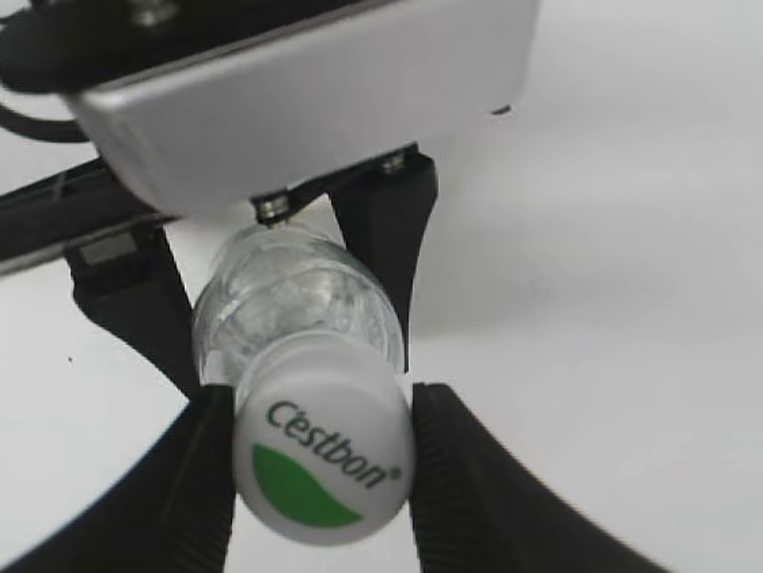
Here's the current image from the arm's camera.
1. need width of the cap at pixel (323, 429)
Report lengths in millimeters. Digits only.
29
